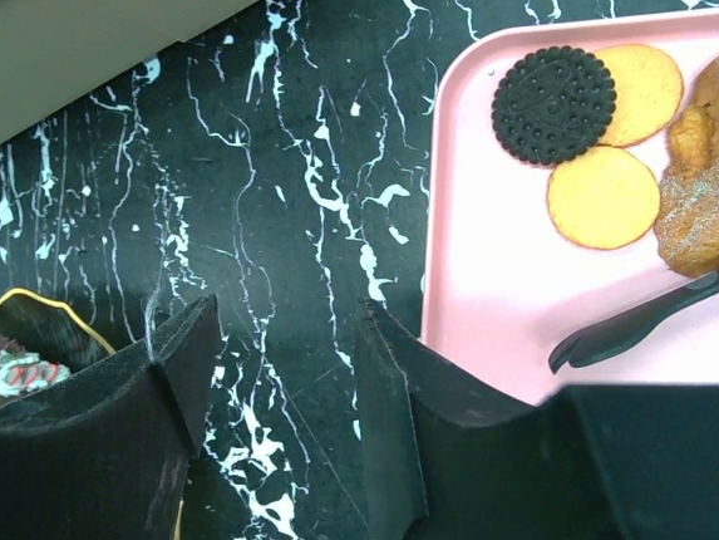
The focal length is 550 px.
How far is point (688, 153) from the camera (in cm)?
20.9
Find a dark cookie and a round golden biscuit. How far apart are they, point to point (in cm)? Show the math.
Dark cookie: pixel (553, 98), depth ≈ 22.8 cm
Round golden biscuit: pixel (602, 199), depth ≈ 22.3 cm
Gap in the image plane ≈ 4.6 cm
Depth gap = 22.8 - 22.3 = 0.5 cm
Distance = √(gap in the image plane² + depth gap²) = √(4.6² + 0.5²) = 4.6 cm
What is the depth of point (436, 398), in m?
0.075
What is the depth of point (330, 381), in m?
0.283
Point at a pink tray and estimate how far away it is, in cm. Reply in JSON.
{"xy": [517, 286], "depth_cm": 24.2}
